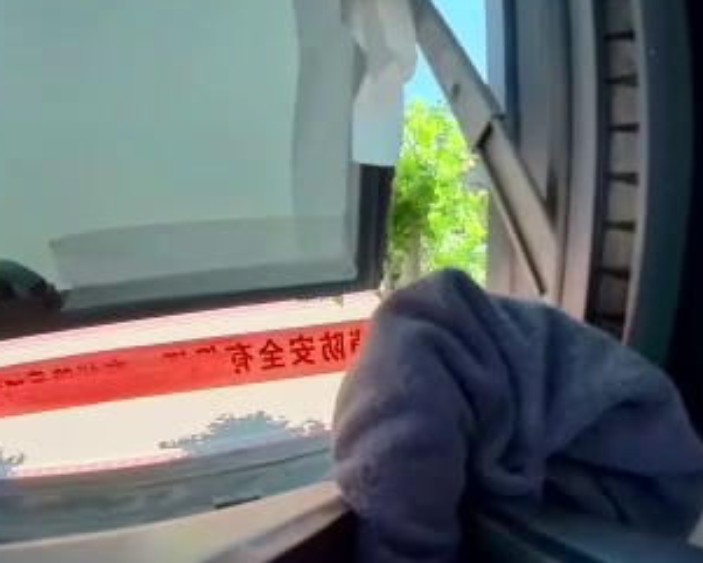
Which would the camera see as farther away: point (234,367) or point (449,82)? Answer: My answer is point (234,367).
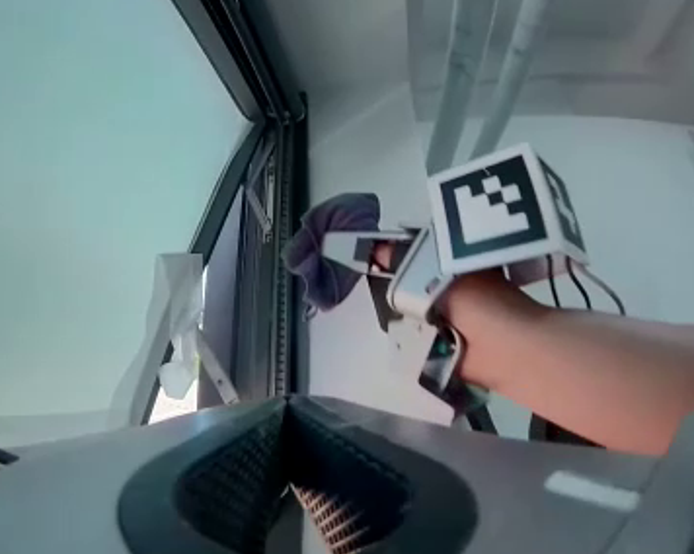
Which would the camera see as farther away: point (127,162) or point (478,127)? Answer: My answer is point (478,127).
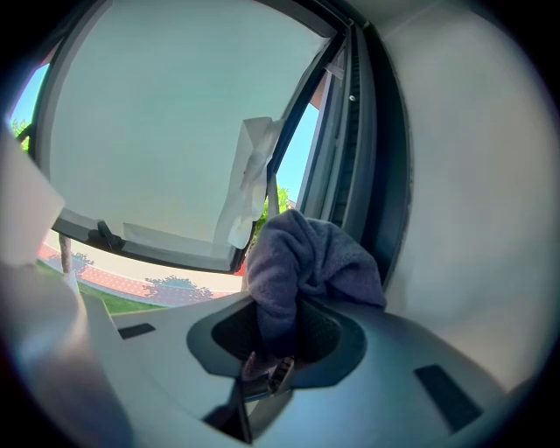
Which would the camera see as farther away: point (227,304) or point (223,185)? Answer: My answer is point (223,185).
